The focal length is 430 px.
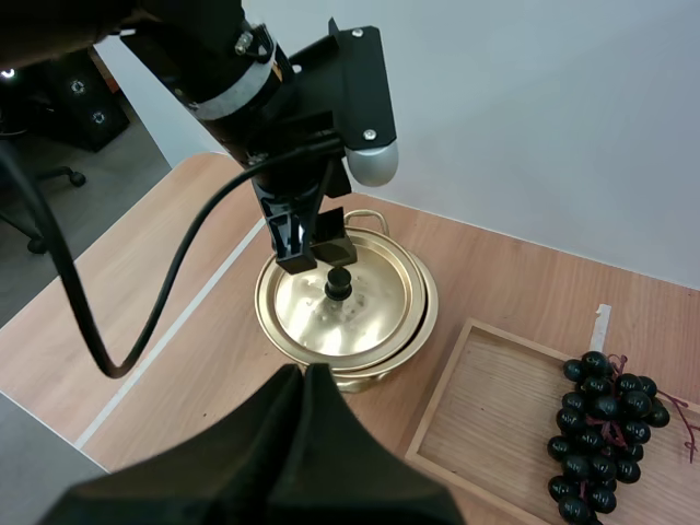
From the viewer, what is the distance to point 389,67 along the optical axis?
0.434 m

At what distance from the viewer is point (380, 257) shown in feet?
1.503

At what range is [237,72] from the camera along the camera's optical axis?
0.222 m

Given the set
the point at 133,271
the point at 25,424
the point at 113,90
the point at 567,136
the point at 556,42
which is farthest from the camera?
the point at 113,90

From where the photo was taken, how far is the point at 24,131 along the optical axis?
2156mm

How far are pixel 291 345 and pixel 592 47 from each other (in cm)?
35.7

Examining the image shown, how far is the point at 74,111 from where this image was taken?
6.200ft

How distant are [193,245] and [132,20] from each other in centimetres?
43.5

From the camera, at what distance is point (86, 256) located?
0.611 meters

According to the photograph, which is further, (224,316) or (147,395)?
(224,316)

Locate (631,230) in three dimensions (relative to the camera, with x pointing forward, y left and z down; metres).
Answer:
(0.446, -0.294, -0.039)

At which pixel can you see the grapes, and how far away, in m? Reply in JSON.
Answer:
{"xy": [603, 426], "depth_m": 0.358}

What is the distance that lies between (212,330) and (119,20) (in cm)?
37.8

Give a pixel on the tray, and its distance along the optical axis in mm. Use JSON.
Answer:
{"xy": [480, 436], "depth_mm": 392}

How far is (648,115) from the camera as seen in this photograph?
1.151ft

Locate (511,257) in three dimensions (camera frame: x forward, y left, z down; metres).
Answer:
(0.521, -0.192, -0.011)

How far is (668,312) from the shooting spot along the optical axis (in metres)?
0.452

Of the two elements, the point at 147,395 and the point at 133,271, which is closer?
the point at 147,395

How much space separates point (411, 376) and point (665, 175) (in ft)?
1.004

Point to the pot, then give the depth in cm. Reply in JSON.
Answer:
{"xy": [426, 316], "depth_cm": 40.4}
